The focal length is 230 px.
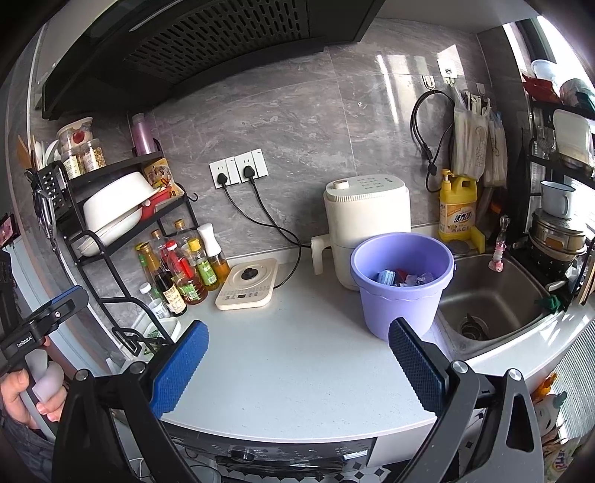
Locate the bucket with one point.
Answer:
(402,282)

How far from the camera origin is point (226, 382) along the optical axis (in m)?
0.409

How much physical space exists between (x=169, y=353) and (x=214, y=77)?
719 mm

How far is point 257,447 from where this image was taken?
0.298 meters

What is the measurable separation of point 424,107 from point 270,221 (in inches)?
24.50

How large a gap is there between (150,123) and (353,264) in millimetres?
779

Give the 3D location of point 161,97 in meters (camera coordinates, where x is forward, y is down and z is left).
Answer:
(0.491, -0.492, 0.425)

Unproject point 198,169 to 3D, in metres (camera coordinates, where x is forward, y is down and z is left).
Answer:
(0.651, -0.274, 0.318)

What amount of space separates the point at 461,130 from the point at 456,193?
198 millimetres

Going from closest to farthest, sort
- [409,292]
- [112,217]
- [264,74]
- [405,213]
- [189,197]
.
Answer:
[409,292] < [112,217] < [405,213] < [264,74] < [189,197]

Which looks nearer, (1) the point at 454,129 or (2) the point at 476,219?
(1) the point at 454,129

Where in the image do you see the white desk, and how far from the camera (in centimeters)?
(290, 357), 44.3 centimeters

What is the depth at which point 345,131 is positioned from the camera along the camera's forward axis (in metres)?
0.579

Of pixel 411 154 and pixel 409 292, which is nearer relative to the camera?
pixel 409 292

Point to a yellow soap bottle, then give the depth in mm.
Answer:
(457, 206), 575 mm

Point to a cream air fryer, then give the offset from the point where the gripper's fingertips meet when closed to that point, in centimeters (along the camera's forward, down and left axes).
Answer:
[366,219], offset (33.4, -11.0, -14.5)

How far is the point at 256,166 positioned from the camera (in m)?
0.637

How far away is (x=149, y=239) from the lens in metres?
0.676

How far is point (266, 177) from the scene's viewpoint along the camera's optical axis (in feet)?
2.165

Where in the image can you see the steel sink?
(495, 297)

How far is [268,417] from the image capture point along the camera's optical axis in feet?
1.077

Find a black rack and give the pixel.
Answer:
[137,234]

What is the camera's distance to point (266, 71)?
0.495 meters
